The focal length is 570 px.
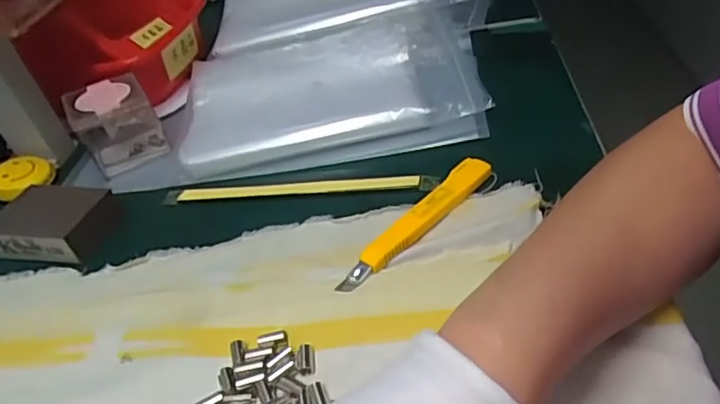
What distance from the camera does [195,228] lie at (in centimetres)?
41.5

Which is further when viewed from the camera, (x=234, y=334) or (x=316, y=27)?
(x=316, y=27)

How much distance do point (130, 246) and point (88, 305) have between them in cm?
4.8

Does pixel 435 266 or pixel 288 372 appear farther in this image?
pixel 435 266

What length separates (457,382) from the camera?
8.06 inches

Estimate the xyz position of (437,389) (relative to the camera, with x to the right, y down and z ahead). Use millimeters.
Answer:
(28, 67, 206)

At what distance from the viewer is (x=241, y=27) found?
0.614 metres

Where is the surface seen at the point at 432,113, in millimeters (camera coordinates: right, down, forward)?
(57, -69, 438)

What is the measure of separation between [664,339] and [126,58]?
484 mm

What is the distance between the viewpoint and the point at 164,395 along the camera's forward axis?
313mm

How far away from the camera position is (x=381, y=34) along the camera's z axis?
519mm

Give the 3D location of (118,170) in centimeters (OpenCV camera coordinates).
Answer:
(-19.1, -2.7, 50.4)

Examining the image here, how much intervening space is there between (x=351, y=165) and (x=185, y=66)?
24.8 cm

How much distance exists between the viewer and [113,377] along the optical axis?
0.330 m

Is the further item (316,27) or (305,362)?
(316,27)

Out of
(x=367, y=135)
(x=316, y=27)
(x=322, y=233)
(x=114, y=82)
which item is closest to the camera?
(x=322, y=233)

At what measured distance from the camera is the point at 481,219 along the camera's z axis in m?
0.370

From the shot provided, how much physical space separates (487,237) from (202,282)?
0.584 feet

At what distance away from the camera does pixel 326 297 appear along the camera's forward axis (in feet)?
1.115

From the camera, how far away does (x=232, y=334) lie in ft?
1.097

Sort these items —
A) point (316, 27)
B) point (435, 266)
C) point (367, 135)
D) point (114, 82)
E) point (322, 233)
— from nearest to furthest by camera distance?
point (435, 266)
point (322, 233)
point (367, 135)
point (114, 82)
point (316, 27)

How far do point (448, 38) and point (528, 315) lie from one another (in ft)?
1.247

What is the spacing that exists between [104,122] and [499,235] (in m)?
0.316
